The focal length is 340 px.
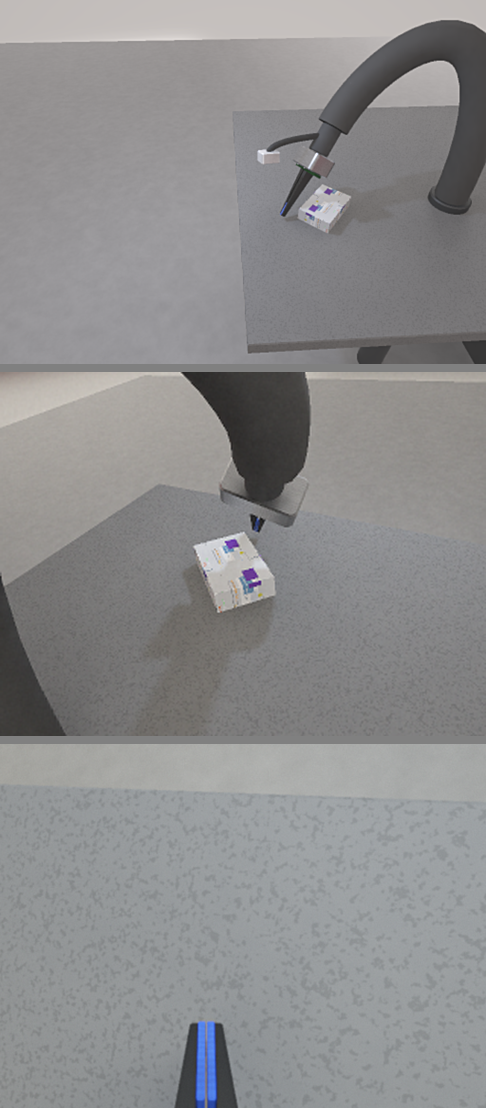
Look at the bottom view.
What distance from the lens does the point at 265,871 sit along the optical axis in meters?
0.137

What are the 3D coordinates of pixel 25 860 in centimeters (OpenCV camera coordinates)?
(-11.5, -3.5, 17.0)

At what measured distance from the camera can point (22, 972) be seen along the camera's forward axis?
0.162 m

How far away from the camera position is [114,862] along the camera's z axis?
0.155 m

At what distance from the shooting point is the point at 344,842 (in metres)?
0.131

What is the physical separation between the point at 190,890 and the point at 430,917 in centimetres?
8.9

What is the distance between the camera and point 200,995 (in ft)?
0.450

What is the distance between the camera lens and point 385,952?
4.83 inches

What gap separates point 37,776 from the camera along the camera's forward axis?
1.277 m

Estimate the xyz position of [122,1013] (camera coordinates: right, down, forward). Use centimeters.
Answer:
(-5.3, 3.9, 14.5)

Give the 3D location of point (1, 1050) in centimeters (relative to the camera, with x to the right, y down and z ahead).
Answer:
(-12.3, 6.3, 16.0)

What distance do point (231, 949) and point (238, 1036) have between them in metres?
0.034

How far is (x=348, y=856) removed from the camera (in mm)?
130

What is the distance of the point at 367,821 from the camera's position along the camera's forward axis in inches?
5.10
